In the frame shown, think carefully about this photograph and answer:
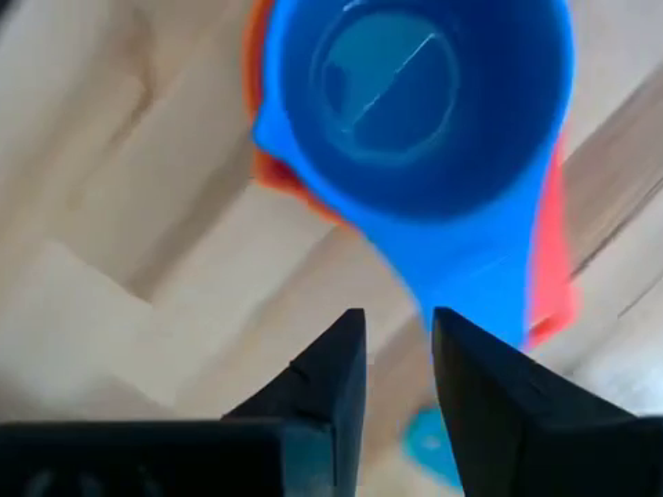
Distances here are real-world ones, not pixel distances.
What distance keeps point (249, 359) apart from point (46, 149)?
115mm

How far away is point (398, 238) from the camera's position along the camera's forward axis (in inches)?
4.83

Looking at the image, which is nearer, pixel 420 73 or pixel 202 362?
pixel 420 73

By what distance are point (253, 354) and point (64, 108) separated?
0.121 m

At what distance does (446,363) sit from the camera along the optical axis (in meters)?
0.089

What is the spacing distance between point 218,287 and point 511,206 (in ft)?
0.403

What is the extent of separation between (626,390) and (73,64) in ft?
0.911

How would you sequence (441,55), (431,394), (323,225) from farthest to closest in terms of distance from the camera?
(431,394) > (323,225) > (441,55)

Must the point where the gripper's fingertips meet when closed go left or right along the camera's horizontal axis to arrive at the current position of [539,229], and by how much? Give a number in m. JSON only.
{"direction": "right", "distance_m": 0.071}

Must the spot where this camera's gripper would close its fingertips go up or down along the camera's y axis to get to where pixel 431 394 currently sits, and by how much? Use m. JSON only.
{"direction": "down", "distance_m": 0.050}

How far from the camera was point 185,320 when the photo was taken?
0.642 feet

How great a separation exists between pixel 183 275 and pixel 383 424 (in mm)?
117

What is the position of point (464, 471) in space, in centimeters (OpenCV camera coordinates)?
(2.5, 4.2, 8.1)

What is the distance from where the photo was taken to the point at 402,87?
0.165 m

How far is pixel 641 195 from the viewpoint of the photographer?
0.594 ft

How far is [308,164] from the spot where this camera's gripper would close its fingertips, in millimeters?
47

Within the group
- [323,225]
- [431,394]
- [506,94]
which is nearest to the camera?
[506,94]

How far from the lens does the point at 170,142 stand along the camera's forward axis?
0.173 metres

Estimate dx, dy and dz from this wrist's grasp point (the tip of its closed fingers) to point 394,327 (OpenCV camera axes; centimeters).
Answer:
(1.1, 1.6, 9.0)

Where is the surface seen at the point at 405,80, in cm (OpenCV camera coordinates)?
(2.8, -6.2, 16.4)

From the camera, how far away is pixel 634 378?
0.209 meters

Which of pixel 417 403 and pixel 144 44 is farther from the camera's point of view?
pixel 417 403

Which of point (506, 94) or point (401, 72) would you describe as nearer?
point (506, 94)

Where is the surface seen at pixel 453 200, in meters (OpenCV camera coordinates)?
(0.037, -0.014, 0.132)

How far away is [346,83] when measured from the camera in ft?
0.540

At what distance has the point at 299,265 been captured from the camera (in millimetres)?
189
